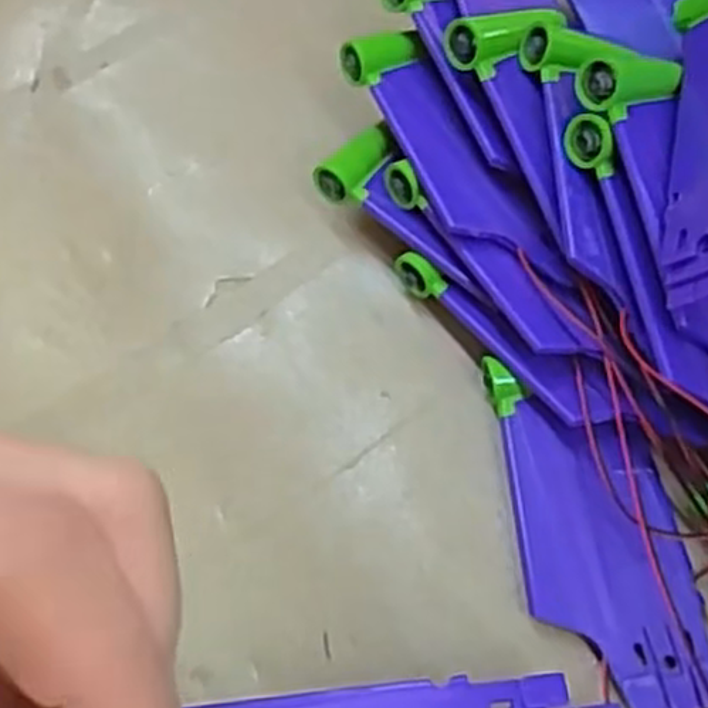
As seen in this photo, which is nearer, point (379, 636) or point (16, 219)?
point (379, 636)

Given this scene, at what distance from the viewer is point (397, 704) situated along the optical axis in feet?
0.691

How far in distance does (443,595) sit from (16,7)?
234 mm

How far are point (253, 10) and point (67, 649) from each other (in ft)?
0.800

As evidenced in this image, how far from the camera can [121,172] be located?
0.302 metres

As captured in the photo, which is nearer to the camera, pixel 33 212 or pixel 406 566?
pixel 406 566

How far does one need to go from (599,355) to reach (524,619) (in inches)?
2.52

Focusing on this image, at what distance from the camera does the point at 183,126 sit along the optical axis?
30.8 cm

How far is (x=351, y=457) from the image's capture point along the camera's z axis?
0.257 meters

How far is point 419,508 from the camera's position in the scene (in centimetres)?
25.0

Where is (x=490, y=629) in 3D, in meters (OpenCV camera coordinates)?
(0.032, 0.064, 0.236)

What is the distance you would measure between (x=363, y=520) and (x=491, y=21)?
12.7 cm

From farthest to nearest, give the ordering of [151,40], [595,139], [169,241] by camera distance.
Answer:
[151,40]
[169,241]
[595,139]

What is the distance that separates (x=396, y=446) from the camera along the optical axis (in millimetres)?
257

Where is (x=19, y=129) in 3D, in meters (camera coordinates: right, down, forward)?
(-0.102, -0.069, 0.314)

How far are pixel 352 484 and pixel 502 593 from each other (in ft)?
0.149

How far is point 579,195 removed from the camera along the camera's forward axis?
0.229 meters

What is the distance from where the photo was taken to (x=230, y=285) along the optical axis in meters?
0.280

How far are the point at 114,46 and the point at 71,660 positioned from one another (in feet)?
0.785

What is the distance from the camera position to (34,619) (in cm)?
12.6

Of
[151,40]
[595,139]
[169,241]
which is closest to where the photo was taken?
[595,139]

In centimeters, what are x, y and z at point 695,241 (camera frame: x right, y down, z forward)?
(7.1, -2.3, 20.4)

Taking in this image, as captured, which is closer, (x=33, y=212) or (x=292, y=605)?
(x=292, y=605)
